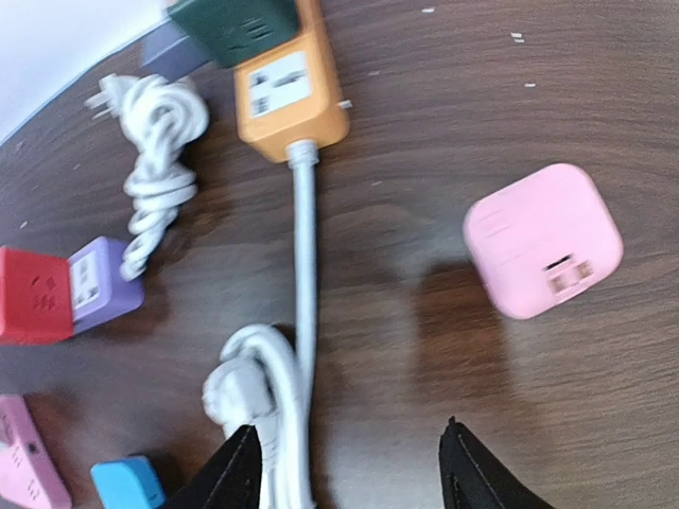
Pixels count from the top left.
Moving rightward in the image from the red adapter seen at (36, 308), is the gripper heading away from or toward the pink square plug adapter seen at (543, 241)?
A: toward B: away from

A

If the gripper moves right in the camera's view, relative to the red adapter seen at (36, 308) is it heading away from it or toward it?
A: toward it B: away from it

B

